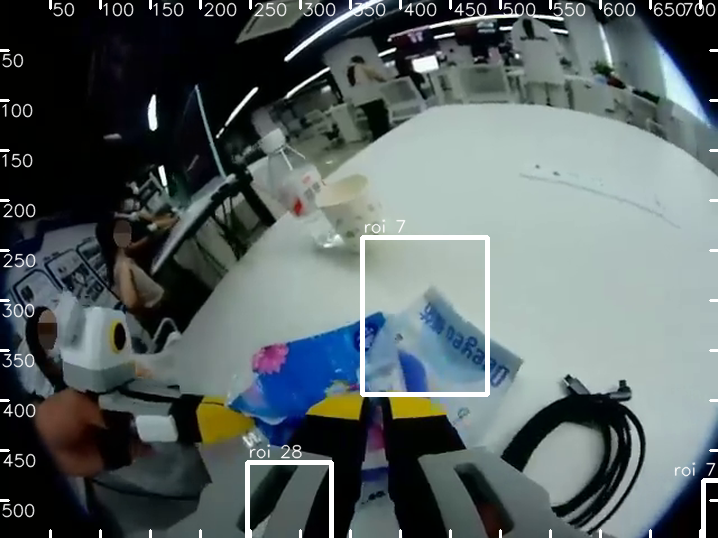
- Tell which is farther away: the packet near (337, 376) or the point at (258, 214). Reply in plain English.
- In terms of distance to the camera, between the packet near (337, 376) and the point at (258, 214) the larger belongs to the point at (258, 214).
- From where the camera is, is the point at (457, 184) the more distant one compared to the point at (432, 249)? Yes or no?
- yes
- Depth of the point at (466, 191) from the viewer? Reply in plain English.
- The camera is separated from the point at (466, 191) by 30.2 centimetres.
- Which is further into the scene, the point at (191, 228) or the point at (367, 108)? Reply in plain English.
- Comparing the point at (367, 108) and the point at (191, 228), the more distant object is the point at (367, 108).
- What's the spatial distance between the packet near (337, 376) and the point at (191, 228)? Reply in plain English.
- In the real scene, the packet near (337, 376) and the point at (191, 228) are separated by 44.0 centimetres, point to point.
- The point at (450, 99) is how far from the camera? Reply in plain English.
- Along the camera's viewing axis, the point at (450, 99) is 231.1 centimetres out.
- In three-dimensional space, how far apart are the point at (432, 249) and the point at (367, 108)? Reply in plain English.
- Taking depth into account, the point at (432, 249) and the point at (367, 108) are 302.4 centimetres apart.
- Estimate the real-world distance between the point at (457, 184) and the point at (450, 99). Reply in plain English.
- Measured point to point, the point at (457, 184) and the point at (450, 99) are 312.5 centimetres apart.
